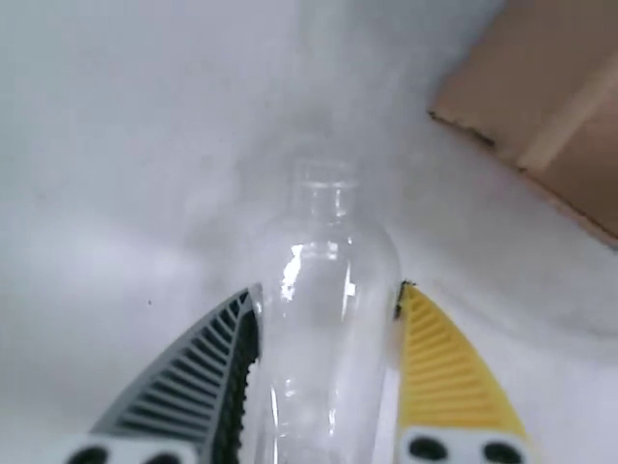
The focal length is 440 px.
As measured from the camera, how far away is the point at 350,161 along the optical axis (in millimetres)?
120

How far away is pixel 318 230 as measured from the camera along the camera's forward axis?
0.391 ft

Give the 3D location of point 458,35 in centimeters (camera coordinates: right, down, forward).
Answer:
(3.7, -4.6, 10.4)

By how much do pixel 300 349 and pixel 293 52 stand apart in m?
0.08

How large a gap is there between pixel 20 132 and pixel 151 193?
0.119ft

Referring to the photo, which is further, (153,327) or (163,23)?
(153,327)

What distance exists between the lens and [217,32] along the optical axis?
104 millimetres

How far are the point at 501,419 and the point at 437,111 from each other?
0.234ft

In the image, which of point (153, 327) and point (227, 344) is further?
point (153, 327)

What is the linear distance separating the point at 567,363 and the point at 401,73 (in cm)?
12.1

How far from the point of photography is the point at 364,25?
103mm

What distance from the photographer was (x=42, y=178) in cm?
12.3

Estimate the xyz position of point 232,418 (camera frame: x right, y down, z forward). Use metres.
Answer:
(-0.014, 0.038, 0.089)

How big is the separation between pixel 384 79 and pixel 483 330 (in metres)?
0.09

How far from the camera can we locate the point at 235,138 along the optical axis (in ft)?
0.38

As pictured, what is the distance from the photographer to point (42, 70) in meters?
0.11

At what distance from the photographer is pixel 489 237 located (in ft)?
0.43

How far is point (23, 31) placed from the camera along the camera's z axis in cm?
10.4

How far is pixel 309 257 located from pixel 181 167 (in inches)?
1.71

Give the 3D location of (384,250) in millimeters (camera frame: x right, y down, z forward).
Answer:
(24, 6, 127)
